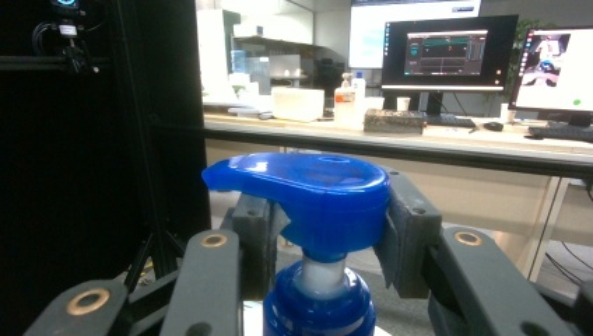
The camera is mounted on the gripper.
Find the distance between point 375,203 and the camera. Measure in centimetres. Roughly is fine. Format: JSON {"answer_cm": 8}
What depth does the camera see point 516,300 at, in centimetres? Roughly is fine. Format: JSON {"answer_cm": 5}
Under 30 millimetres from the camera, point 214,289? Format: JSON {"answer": false}
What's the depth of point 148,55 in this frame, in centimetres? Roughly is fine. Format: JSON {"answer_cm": 110}
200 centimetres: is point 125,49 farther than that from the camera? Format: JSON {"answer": false}
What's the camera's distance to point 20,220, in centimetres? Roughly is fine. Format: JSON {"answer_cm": 96}
